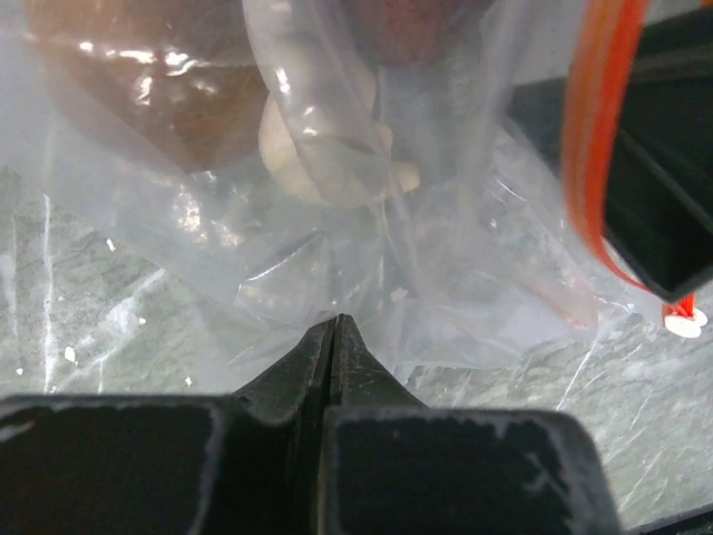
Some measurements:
(1) Checking: how far is pixel [37, 250] from my camera right now (centimeters)? No need to be exact.
Solution: Close to 16 centimeters.
(2) Estimate the real-world distance between pixel [294, 18] and pixel [646, 320]. Answer in centimeters. No need to be exact.
Solution: Estimated: 26 centimeters.
(3) In three-dimensional space, how far apart are pixel [377, 259] and pixel [37, 250] (centimeters)? No need to be exact.
Solution: Best guess: 14 centimeters.
(4) Is the camera more than 10 centimeters away from pixel [446, 221]? Answer yes or no.
Solution: Yes
(5) What's the as-the-crow-flies distance from pixel [149, 176] to pixel [115, 42] (centimeters)? No need to be exact.
Solution: Around 4 centimeters.
(6) Please report the distance between the lens and pixel [377, 259]. Answer in centimeters. No need to be exact.
Solution: 20 centimeters from the camera.
(7) Pick the nearer of pixel [115, 42] and pixel [646, 320].
Solution: Pixel [115, 42], by the look of it.
(8) What depth does the camera see pixel [149, 176] at (centimeters)? No need to be exact.
Solution: That's 16 centimeters.
